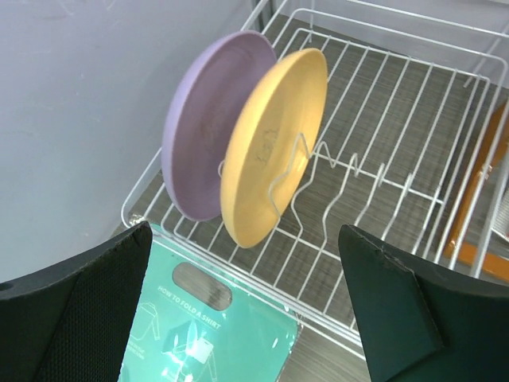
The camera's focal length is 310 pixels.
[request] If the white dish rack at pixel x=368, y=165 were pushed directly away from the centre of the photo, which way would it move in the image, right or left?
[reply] Right
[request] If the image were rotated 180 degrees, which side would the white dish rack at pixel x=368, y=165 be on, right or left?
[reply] Left
